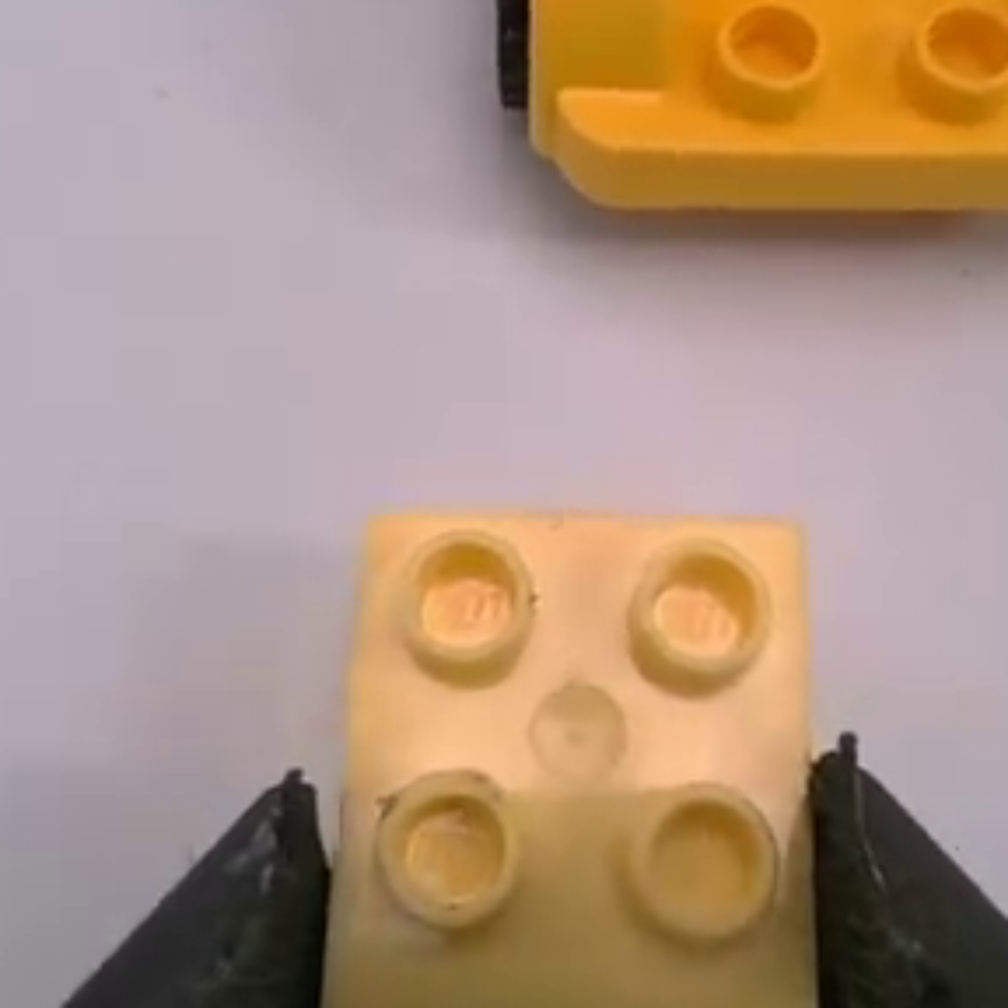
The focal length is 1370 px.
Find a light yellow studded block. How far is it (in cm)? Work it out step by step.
Position in the image: (565, 1002)
Endpoints: (341, 850), (806, 850)
Apparent span = 806 - 341 = 465 px
True span ≈ 3.1 cm
Distance = focal length · true span / apparent span = 1370 · 3.1 / 465 = 9.1 cm
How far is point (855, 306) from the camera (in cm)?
12.9
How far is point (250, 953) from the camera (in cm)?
7.2
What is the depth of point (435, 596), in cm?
9.8
